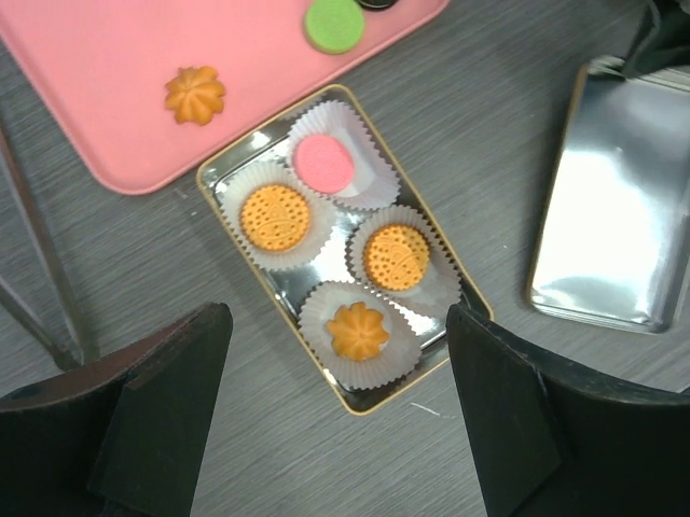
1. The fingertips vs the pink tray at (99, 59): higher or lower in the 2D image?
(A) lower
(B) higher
(A) lower
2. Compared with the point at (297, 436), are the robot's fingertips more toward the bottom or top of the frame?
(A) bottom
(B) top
(B) top
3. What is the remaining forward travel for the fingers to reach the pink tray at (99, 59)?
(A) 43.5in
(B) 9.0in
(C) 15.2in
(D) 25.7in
(B) 9.0in
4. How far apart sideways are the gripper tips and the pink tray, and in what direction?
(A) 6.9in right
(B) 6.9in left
(B) 6.9in left
